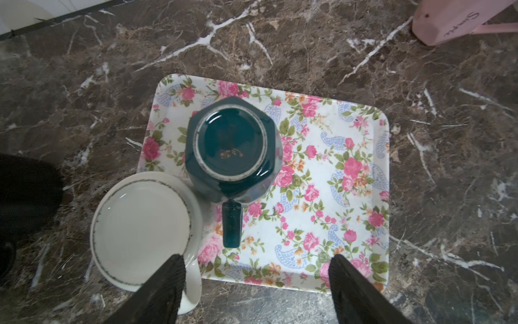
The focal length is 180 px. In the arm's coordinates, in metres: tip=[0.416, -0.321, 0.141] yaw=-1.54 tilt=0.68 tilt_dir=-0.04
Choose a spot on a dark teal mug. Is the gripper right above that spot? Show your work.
Dark teal mug: pixel (234, 145)
Going straight down, the gripper lands at: (249, 232)
Error right in the picture ≈ -0.013 m
Error up in the picture ≈ 0.064 m
Picture right, in the arm's axes = (cos(yaw), sin(yaw)) = (cos(-1.54), sin(-1.54)) = (0.031, -1.000)
Picture up, in the arm's axes = (-sin(yaw), cos(yaw)) = (1.000, 0.031)
Move = error right × picture right + error up × picture up = -0.013 × (0.031, -1.000) + 0.064 × (1.000, 0.031) = (0.064, 0.015) m
Target = tip + move = (0.416, -0.321) + (0.064, 0.015) = (0.480, -0.306) m
Length of the move = √(0.064² + 0.015²) = 0.066 m
Lined up (within 0.02 m)? 0.066 ≥ 0.02, so no
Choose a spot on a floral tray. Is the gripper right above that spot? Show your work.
Floral tray: pixel (321, 215)
Going straight down, the gripper lands at: (249, 232)
Error right in the picture ≈ 0.088 m
Error up in the picture ≈ 0.017 m
Picture right, in the arm's axes = (cos(yaw), sin(yaw)) = (cos(-1.54), sin(-1.54)) = (0.031, -1.000)
Picture up, in the arm's axes = (-sin(yaw), cos(yaw)) = (1.000, 0.031)
Move = error right × picture right + error up × picture up = 0.088 × (0.031, -1.000) + 0.017 × (1.000, 0.031) = (0.020, -0.087) m
Target = tip + move = (0.416, -0.321) + (0.020, -0.087) = (0.436, -0.408) m
Length of the move = √(0.020² + (-0.087)²) = 0.089 m
Lined up (within 0.02 m)? 0.089 ≥ 0.02, so no
